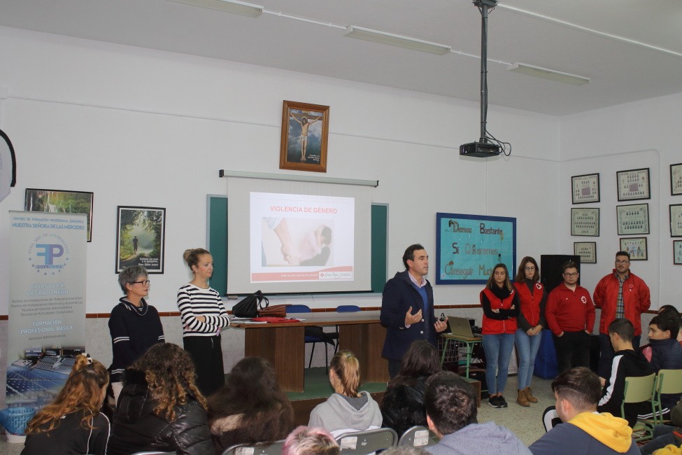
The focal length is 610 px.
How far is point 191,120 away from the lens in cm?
634

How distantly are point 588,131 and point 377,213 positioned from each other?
3.40 meters

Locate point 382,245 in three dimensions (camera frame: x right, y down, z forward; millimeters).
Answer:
(512, 218, 7395)

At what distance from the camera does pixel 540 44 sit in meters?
5.85

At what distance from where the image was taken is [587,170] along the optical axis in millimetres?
8461

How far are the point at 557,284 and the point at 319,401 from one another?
162 inches

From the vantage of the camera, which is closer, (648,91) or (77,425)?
(77,425)

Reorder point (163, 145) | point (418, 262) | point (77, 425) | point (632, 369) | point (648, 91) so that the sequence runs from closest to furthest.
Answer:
point (77, 425) < point (632, 369) < point (418, 262) < point (163, 145) < point (648, 91)

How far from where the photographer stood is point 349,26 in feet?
17.6

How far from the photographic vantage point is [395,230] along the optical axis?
747cm

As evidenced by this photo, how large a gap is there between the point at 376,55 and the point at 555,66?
6.40 ft

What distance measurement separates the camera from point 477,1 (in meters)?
4.82

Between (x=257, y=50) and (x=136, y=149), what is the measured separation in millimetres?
1577

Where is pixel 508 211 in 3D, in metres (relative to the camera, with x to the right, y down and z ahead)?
(2.33, -0.23, 8.41)

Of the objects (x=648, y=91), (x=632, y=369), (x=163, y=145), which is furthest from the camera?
(x=648, y=91)

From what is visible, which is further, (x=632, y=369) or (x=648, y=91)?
(x=648, y=91)

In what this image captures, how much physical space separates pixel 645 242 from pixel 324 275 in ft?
13.6

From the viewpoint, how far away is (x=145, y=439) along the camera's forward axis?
2.53 metres

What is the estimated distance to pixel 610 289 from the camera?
7.25 meters

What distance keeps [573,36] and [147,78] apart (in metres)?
4.15

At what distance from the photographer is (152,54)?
615 cm

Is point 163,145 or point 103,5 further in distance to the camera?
point 163,145

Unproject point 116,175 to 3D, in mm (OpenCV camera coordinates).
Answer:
(-2221, -515, 5992)
